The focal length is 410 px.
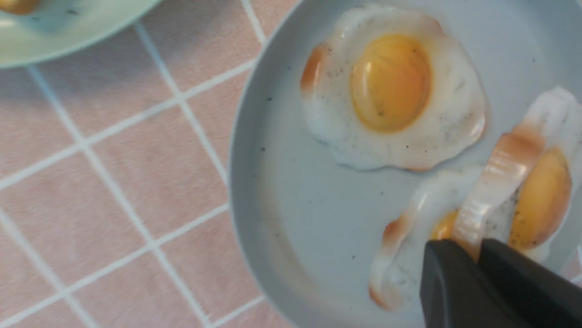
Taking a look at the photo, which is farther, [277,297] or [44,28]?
[277,297]

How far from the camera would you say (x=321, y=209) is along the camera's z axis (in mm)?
199

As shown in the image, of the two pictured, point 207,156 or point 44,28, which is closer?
point 44,28

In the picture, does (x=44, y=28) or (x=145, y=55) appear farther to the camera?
(x=145, y=55)

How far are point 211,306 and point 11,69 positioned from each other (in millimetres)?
127

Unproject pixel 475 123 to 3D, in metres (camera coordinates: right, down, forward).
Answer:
(0.089, -0.024, 0.210)

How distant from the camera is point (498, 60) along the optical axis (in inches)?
8.20

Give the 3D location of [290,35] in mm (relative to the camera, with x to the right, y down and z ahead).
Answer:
(-4, -56, 169)

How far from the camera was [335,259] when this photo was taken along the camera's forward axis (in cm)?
20.8

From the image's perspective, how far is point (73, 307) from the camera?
0.575 feet

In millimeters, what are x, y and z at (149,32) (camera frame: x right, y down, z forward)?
(-58, -53, 159)

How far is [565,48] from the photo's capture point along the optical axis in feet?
0.68

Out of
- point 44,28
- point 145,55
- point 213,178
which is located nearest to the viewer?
point 44,28

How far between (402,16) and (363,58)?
2.7 cm

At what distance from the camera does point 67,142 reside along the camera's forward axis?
15.9cm

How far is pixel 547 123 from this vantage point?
15.3 centimetres

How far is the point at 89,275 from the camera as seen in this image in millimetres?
174

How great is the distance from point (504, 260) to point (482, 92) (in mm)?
137

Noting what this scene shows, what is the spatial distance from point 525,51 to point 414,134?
0.07 metres

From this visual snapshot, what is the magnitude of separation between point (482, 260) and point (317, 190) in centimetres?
10.3

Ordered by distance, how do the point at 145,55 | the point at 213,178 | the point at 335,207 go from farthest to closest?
the point at 335,207 → the point at 213,178 → the point at 145,55

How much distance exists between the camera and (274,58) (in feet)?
0.55

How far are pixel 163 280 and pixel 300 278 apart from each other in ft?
0.21
